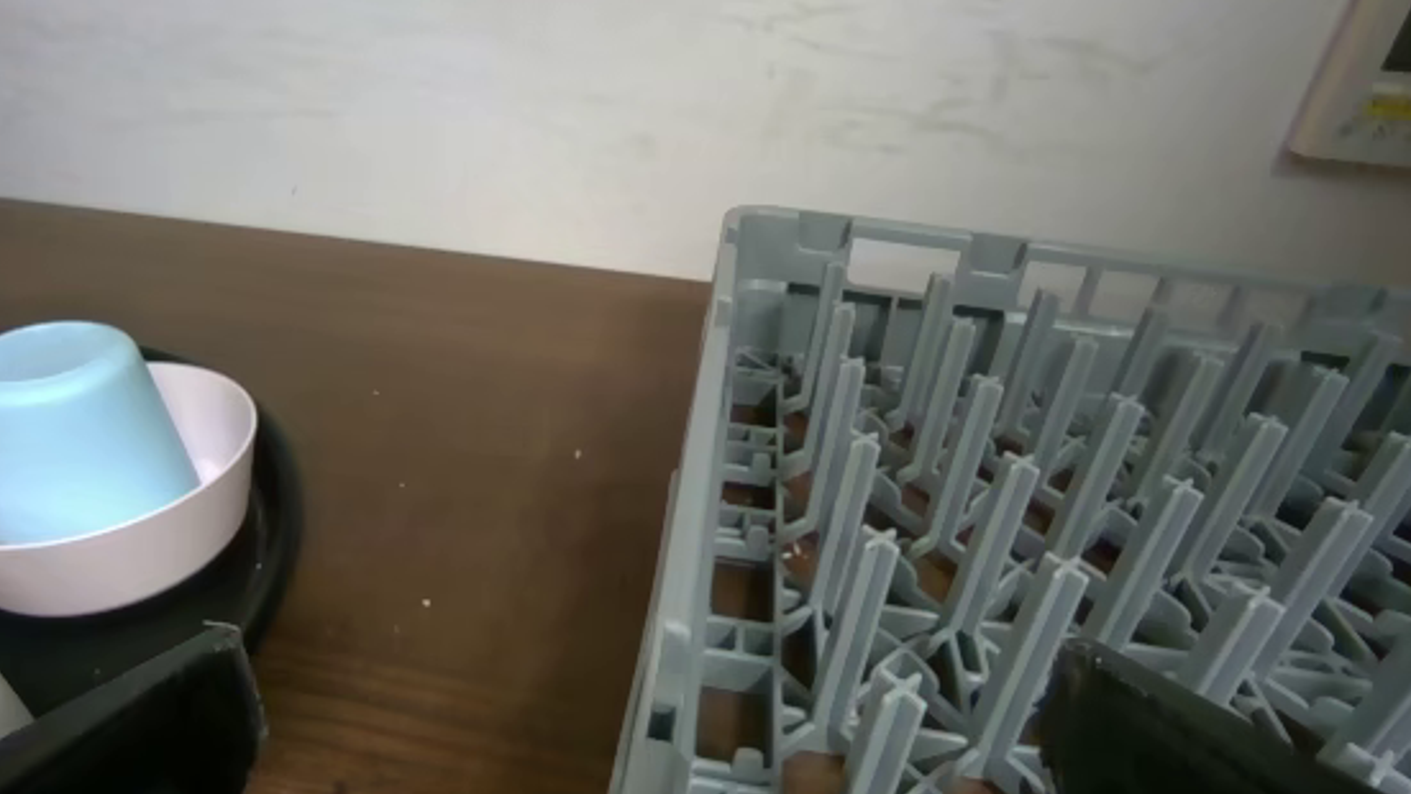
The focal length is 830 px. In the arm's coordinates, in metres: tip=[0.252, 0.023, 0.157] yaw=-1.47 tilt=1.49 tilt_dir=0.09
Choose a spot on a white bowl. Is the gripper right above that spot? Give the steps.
White bowl: at (88, 572)
Where the gripper would land: below the image
Error right in the image: about -0.182 m
Error up in the image: about 0.145 m
Image right, in the arm's axes = (cos(yaw), sin(yaw)) = (cos(-1.47), sin(-1.47)) = (0.101, -0.995)
Image up, in the arm's axes = (-sin(yaw), cos(yaw)) = (0.995, 0.101)
Move = error right * image right + error up * image up = -0.182 * (0.101, -0.995) + 0.145 * (0.995, 0.101) = (0.126, 0.196) m
Target = tip + move = (0.252, 0.023) + (0.126, 0.196) = (0.378, 0.219) m
Distance to move = sqrt(0.126^2 + 0.196^2) = 0.233 m
Lined up (within 0.02 m)? 0.233 >= 0.02, so no
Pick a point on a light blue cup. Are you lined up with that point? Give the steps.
Light blue cup: at (78, 464)
Where the gripper would land: below the image
Error right in the image: about -0.191 m
Error up in the image: about 0.167 m
Image right, in the arm's axes = (cos(yaw), sin(yaw)) = (cos(-1.47), sin(-1.47)) = (0.101, -0.995)
Image up, in the arm's axes = (-sin(yaw), cos(yaw)) = (0.995, 0.101)
Move = error right * image right + error up * image up = -0.191 * (0.101, -0.995) + 0.167 * (0.995, 0.101) = (0.147, 0.207) m
Target = tip + move = (0.252, 0.023) + (0.147, 0.207) = (0.399, 0.230) m
Distance to move = sqrt(0.147^2 + 0.207^2) = 0.254 m
Lined up (within 0.02 m)? 0.254 >= 0.02, so no
